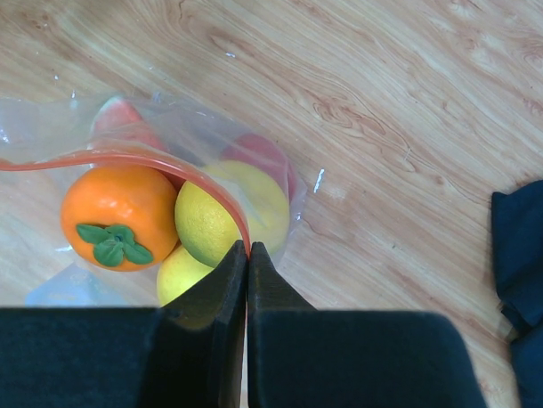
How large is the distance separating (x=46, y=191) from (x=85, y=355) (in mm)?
352

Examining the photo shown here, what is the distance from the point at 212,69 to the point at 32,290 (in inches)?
10.78

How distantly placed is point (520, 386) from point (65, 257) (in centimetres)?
49.0

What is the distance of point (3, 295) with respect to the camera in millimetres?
314

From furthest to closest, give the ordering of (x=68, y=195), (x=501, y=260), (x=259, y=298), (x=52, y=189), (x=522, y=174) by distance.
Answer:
(x=522, y=174)
(x=501, y=260)
(x=52, y=189)
(x=68, y=195)
(x=259, y=298)

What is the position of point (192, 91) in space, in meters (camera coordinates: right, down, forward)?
(-0.078, -0.112, 0.343)

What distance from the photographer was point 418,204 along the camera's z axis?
1.233ft

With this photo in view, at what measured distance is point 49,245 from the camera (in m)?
0.321

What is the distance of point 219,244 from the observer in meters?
0.223

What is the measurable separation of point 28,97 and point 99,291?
0.644 feet

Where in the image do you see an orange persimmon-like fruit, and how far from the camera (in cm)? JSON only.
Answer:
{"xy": [116, 212], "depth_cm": 22.4}

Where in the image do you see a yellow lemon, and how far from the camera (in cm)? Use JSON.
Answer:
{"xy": [204, 221], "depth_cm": 22.0}

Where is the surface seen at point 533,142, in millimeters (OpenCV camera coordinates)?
(299, -70, 397)

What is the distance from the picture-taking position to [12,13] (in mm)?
320

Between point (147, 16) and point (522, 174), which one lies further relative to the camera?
point (522, 174)

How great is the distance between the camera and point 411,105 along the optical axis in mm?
376

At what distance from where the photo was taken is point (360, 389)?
2.9 cm

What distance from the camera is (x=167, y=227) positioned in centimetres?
24.3

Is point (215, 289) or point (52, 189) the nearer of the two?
point (215, 289)
